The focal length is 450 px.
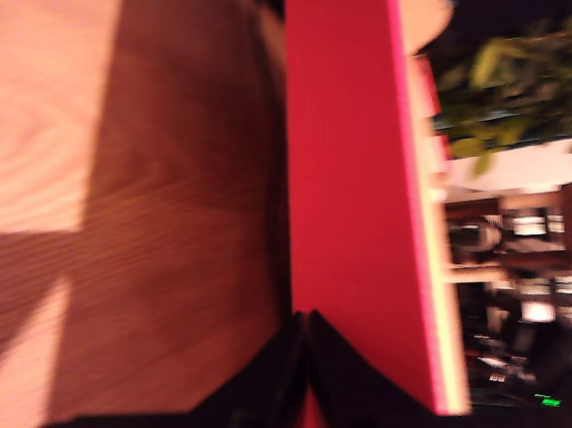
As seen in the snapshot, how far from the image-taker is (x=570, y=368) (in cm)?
51.4

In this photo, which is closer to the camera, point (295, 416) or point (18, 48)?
point (295, 416)

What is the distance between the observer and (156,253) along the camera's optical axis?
0.787 feet

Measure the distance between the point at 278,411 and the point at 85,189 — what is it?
158 mm

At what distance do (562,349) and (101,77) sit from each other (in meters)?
0.552

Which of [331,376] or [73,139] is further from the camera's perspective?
[73,139]

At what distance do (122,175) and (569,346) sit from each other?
529 mm

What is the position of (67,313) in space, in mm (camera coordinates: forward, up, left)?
(188, -41, 90)

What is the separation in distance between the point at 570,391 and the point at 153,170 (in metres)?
0.532

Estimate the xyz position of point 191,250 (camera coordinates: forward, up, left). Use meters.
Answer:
(0.265, -0.022, 0.055)

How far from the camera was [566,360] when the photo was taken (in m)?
0.514

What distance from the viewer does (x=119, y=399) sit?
206 millimetres

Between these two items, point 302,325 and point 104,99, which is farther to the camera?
point 104,99

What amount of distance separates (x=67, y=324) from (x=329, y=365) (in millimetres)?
135

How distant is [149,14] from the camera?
25.8cm

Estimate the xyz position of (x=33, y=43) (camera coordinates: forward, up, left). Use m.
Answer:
(0.191, 0.070, 0.104)

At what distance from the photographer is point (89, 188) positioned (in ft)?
0.678

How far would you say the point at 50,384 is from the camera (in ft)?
0.583

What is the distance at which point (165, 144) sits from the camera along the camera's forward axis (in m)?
0.256

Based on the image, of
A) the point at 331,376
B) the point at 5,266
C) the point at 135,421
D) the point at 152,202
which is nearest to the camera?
the point at 135,421

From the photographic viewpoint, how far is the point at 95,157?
213 millimetres

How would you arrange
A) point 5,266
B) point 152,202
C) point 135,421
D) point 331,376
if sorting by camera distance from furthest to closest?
point 152,202 > point 5,266 > point 331,376 > point 135,421
